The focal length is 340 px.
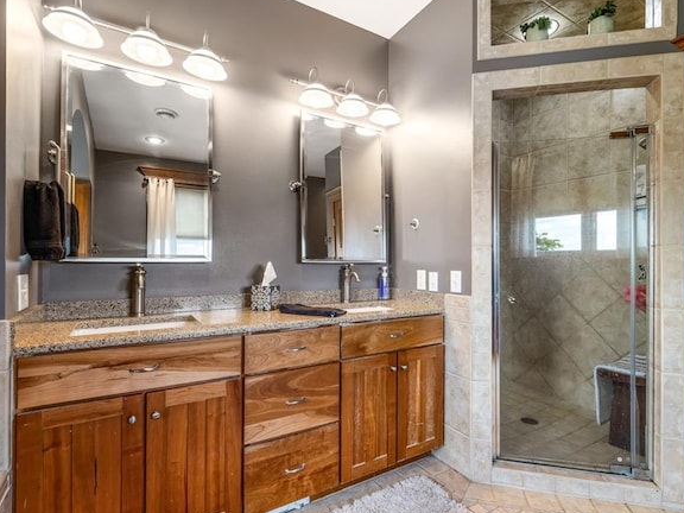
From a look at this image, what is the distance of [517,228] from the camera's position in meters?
2.51

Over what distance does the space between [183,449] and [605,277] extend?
2.79 metres

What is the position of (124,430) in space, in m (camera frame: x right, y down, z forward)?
(-0.78, 0.62, 1.21)

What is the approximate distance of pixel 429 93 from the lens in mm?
2244

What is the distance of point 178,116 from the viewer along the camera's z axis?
6.00 feet

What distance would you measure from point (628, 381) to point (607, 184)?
4.25 ft

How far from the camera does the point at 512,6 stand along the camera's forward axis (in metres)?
2.11

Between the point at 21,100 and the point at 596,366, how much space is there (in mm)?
3479

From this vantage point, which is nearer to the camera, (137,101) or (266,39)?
(137,101)

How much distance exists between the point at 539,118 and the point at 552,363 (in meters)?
1.89

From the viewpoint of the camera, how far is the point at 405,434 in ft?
6.24

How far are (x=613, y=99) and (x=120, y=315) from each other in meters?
3.38

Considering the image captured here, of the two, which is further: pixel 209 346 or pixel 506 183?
pixel 506 183

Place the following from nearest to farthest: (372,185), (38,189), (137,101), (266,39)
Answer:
(38,189) < (137,101) < (266,39) < (372,185)

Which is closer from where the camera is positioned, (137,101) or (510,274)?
(137,101)

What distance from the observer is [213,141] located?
192cm

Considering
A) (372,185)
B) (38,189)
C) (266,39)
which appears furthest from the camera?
(372,185)

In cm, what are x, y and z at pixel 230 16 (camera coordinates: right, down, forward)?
(-66, -144, 200)

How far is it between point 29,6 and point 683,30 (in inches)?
120

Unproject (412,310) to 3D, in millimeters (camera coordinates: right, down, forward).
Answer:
(405, 310, 1962)

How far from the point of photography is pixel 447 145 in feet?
6.92

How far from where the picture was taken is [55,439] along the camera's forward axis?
1.11 metres

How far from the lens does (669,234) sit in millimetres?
1736
